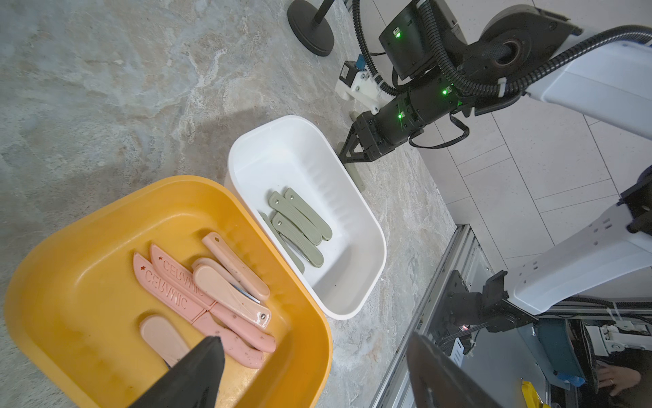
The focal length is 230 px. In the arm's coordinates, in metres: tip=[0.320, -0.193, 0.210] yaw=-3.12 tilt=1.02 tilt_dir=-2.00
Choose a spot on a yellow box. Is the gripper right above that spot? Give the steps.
Yellow box: at (78, 303)
Going straight down, the gripper lands at: (215, 325)
Offset right in the image ≈ -0.109 m
Offset up in the image ≈ 0.018 m
Image right, in the arm's axes = (cos(yaw), sin(yaw)) = (cos(-3.12), sin(-3.12)) = (-1.000, -0.022)
Image up, in the arm's axes = (-sin(yaw), cos(yaw)) = (0.022, -1.000)
Move = offset right * image right + offset up * image up = -0.109 * (-1.000, -0.022) + 0.018 * (0.022, -1.000) = (0.109, -0.016) m
Target = tip + move = (0.320, -0.193) + (0.109, -0.016) = (0.429, -0.209) m
Length of the move = sqrt(0.109^2 + (-0.016)^2) = 0.110 m
Lined up (within 0.02 m)? 0.110 >= 0.02, so no
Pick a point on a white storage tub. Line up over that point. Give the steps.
White storage tub: at (282, 156)
Going straight down, the gripper lands at: (215, 325)
Offset right in the image ≈ 0.061 m
Offset up in the image ≈ 0.219 m
Image right, in the arm's axes = (cos(yaw), sin(yaw)) = (cos(-3.12), sin(-3.12)) = (-1.000, -0.022)
Image up, in the arm's axes = (-sin(yaw), cos(yaw)) = (0.022, -1.000)
Move = offset right * image right + offset up * image up = 0.061 * (-1.000, -0.022) + 0.219 * (0.022, -1.000) = (-0.056, -0.220) m
Target = tip + move = (0.320, -0.193) + (-0.056, -0.220) = (0.264, -0.413) m
Length of the move = sqrt((-0.056)^2 + (-0.220)^2) = 0.227 m
Lined up before the move (within 0.02 m)? 0.227 >= 0.02, so no
